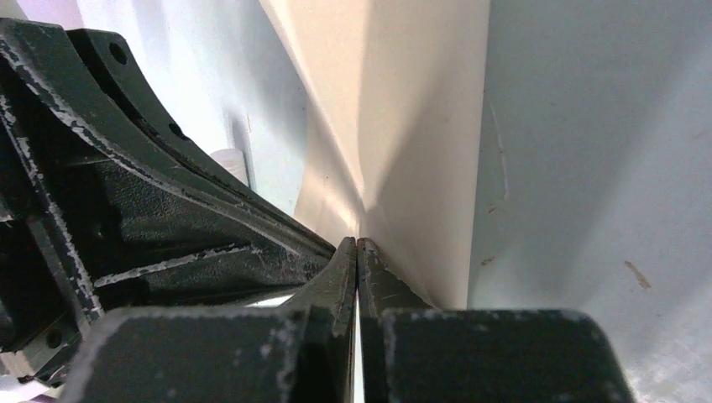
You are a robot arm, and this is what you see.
**For my depth test, please say which of the point at (69,262) and the point at (635,149) is the farther object.**
point at (69,262)

**For my depth test, please say which of the sheet located at (411,126) and the point at (470,59) is the farther object.**
sheet located at (411,126)

**For my depth test, please say which of the point at (556,336) and the point at (634,122) is the farther object.**
point at (634,122)

**For my depth test, please say which of the point at (641,22) and the point at (264,206) is the farther object.**
point at (264,206)

**dist the sheet located at (411,126) to the point at (69,262) (metres)? Leave out the unit.**
0.113

**Judging from the image, how far is the point at (264,206) from the point at (634,122) (metres)? Leave out the unit.**
0.112

**how far the point at (641,22) from the point at (556,336)
(in metres) Leave out the unit.**
0.063

